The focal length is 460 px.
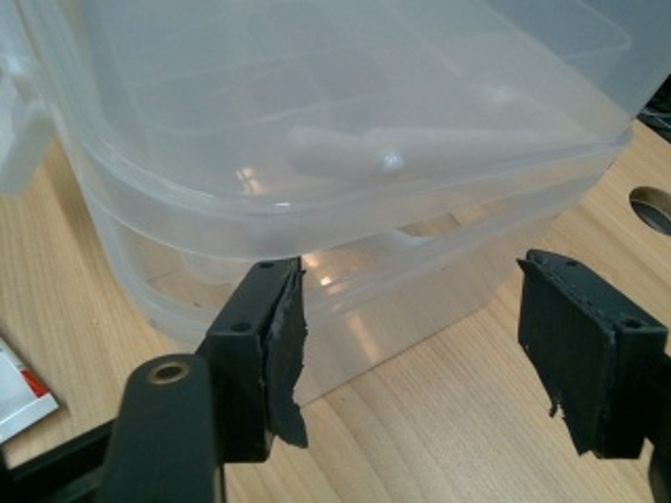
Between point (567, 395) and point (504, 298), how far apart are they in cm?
18.0

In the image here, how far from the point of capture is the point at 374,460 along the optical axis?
19.3cm

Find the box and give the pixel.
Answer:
(351, 116)

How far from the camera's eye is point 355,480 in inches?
7.38

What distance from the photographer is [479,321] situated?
0.238 meters

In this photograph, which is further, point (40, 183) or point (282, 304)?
point (40, 183)

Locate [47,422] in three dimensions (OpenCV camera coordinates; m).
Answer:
(-0.114, 0.068, 0.190)

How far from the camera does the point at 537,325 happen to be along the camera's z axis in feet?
0.294

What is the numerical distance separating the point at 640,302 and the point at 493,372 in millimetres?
114

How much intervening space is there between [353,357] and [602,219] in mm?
208

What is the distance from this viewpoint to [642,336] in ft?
0.210

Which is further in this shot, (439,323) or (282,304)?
(439,323)

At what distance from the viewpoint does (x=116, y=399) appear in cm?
19.9

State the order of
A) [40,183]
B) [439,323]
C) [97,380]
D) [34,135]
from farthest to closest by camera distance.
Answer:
[40,183] > [439,323] > [97,380] > [34,135]

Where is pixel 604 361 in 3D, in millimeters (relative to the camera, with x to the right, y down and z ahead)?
(42, 17, 67)

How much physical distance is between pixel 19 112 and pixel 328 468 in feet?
0.599

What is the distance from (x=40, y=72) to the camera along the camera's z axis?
0.167m

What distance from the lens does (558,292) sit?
81mm
